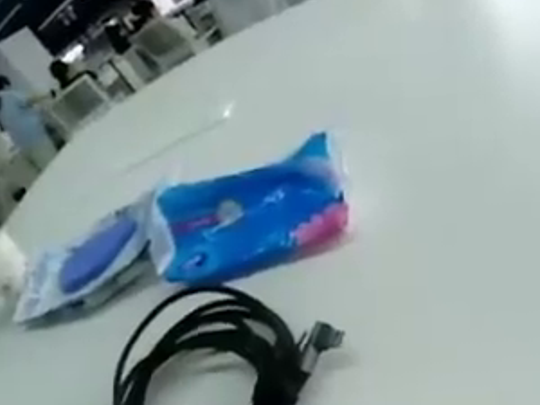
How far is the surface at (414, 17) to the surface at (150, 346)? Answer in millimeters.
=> My estimate is 498 millimetres.
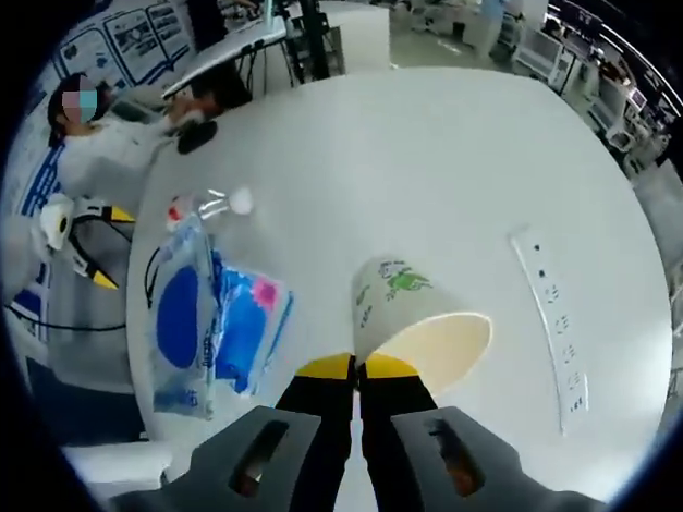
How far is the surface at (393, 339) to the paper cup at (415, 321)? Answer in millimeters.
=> My estimate is 11 millimetres.
